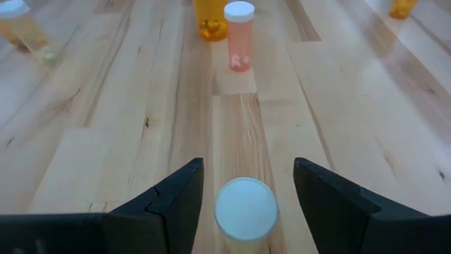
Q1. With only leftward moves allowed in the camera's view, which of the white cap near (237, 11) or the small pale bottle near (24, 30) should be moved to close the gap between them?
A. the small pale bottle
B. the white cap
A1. B.

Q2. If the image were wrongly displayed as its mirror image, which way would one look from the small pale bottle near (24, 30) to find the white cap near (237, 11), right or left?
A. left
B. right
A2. A.

